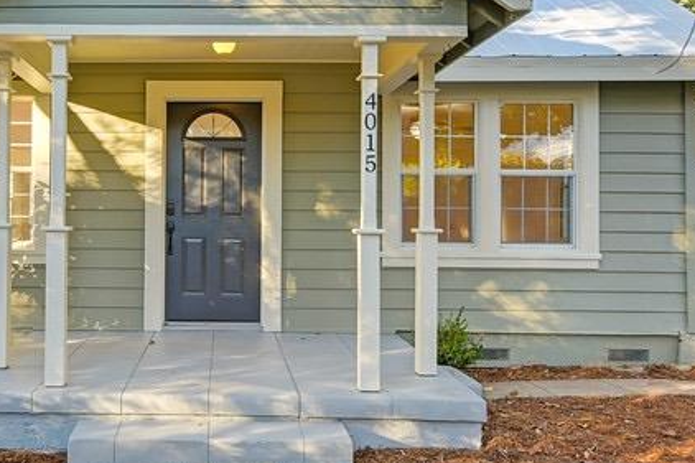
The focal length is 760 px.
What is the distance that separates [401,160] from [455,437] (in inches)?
120

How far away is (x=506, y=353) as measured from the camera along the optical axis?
758 cm

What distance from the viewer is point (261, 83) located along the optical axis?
692 centimetres

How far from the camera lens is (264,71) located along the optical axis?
6930 millimetres

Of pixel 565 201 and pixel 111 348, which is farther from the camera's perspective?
pixel 565 201

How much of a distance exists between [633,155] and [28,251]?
5743 millimetres

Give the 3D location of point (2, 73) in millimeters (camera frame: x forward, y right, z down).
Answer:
(5084, -2478, -1140)

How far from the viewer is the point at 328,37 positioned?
5.05 meters

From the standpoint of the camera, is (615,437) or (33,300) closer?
(615,437)

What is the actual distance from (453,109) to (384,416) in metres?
3.62

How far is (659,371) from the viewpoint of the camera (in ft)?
25.2

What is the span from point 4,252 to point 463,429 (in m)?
3.34

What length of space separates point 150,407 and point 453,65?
12.8ft

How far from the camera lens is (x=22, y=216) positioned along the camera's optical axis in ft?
22.3

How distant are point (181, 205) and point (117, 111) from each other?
1056mm

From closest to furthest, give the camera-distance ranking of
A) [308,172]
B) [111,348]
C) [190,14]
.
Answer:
[190,14], [111,348], [308,172]

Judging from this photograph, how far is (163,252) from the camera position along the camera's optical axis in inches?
268

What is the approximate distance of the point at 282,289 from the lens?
7.02 m

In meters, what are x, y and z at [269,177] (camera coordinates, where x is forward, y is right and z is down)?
(6.95, -0.75, -0.50)

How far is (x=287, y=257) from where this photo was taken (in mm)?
7036

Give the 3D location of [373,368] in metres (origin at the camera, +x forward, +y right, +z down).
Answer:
(5.04, 0.13, 0.88)

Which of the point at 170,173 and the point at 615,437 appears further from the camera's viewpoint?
the point at 170,173

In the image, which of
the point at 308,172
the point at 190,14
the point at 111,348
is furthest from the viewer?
the point at 308,172
